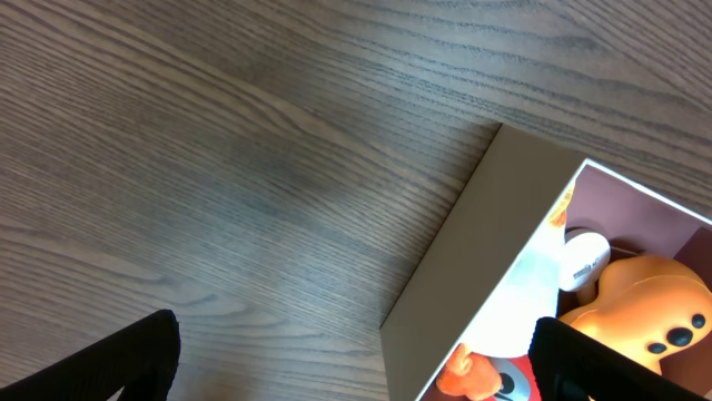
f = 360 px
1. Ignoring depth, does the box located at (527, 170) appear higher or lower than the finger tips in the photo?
higher
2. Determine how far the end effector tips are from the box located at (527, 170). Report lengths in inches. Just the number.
5.7
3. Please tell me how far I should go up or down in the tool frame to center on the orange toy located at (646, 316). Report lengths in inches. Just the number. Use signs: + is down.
3.8
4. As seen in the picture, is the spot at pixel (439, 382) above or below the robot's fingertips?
below
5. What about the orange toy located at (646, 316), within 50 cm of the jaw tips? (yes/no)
yes
